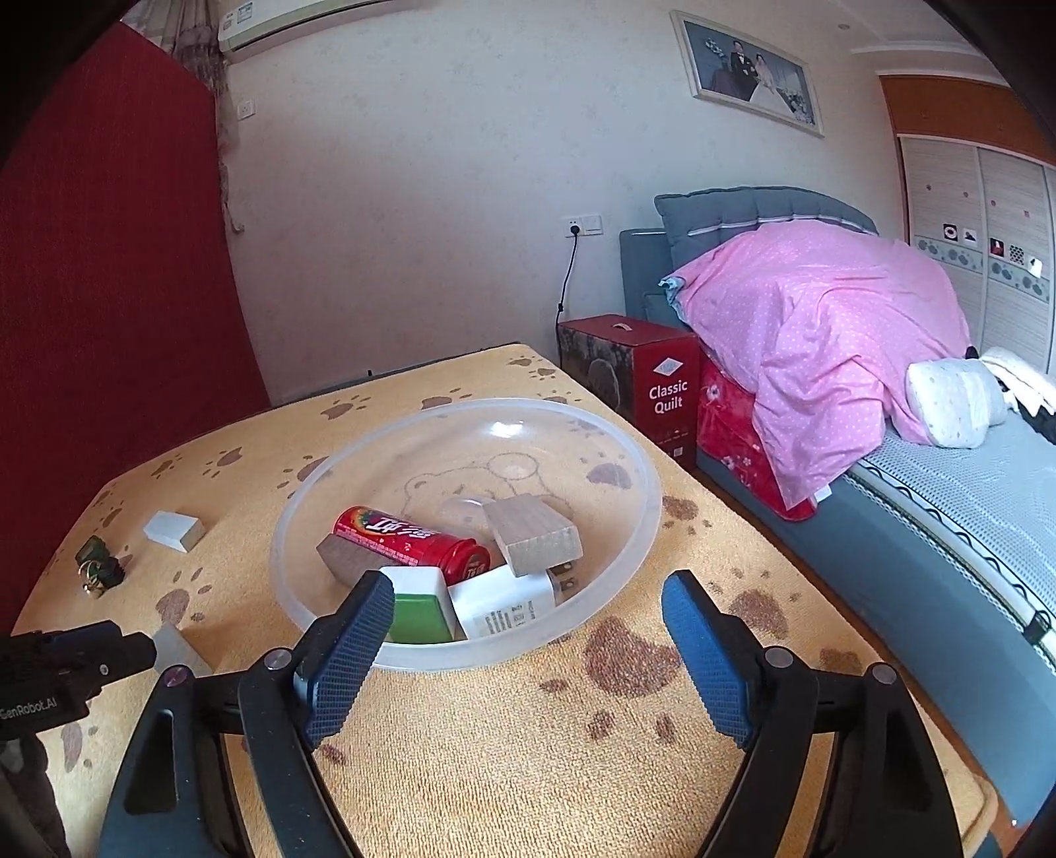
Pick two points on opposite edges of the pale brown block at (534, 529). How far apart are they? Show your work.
True span ≈ 3.1 cm
Edge pixels: (497, 542), (567, 519)
Span in pixels = sqrt((567 - 497)^2 + (542 - 519)^2) = 74 px
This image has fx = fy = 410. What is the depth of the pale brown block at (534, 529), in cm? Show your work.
Depth = focal length * true span / span in pixels = 410 * 3.1 / 74 = 17.2 cm
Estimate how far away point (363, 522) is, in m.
0.21
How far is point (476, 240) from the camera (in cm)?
139.9
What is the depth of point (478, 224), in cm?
137.2
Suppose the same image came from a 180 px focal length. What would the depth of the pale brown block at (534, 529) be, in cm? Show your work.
Depth = focal length * true span / span in pixels = 180 * 3.1 / 74 = 7.5 cm
